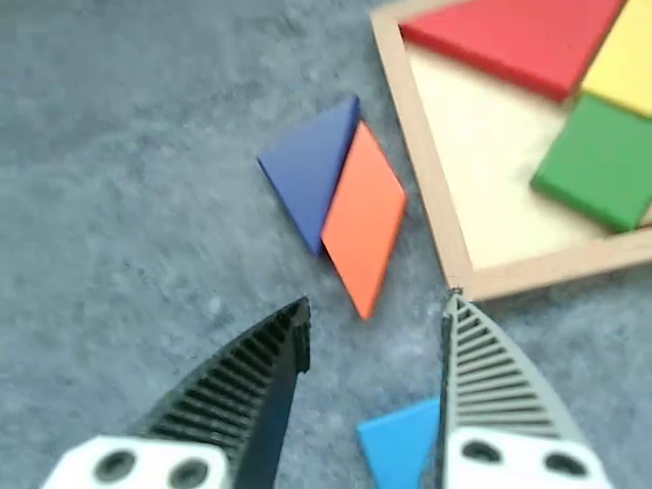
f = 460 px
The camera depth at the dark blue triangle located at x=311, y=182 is 6.8 inches.
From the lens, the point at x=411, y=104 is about 6.8 inches away.
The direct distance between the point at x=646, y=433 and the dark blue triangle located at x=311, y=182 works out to 5.4 inches.
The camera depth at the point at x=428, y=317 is 6.4 inches.
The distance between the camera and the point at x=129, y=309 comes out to 7.4 inches.
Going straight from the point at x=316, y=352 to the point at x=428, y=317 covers 1.7 inches.
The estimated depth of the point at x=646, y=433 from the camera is 5.6 inches.
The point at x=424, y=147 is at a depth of 6.6 inches.
